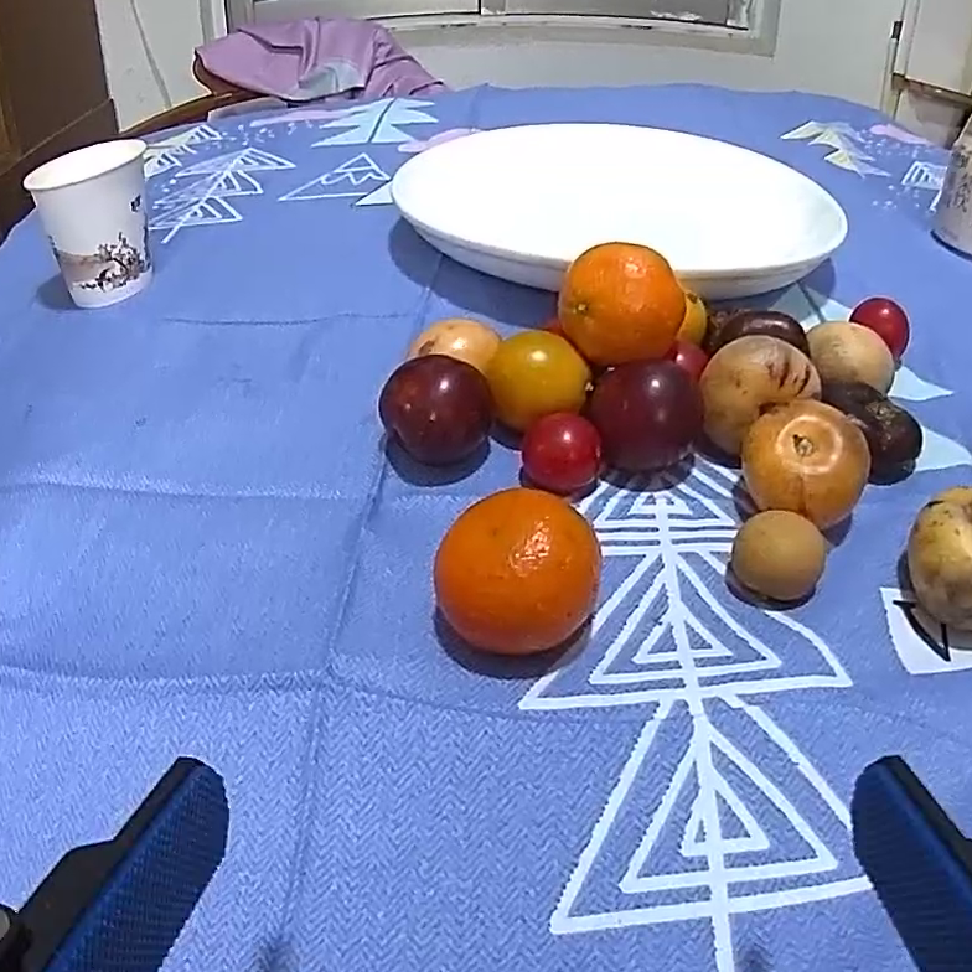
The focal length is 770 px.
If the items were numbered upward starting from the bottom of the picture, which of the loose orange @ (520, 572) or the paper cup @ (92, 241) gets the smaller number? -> The loose orange
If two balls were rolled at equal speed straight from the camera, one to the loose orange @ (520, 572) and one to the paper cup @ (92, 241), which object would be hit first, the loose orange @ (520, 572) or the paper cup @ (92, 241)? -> The loose orange
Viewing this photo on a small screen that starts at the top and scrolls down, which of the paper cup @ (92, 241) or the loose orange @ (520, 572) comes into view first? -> The paper cup
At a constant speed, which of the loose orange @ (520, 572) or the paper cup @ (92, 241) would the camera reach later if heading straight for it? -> The paper cup
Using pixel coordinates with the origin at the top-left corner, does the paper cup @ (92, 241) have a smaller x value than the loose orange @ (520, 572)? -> Yes
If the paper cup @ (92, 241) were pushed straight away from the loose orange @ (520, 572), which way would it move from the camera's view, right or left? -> Left
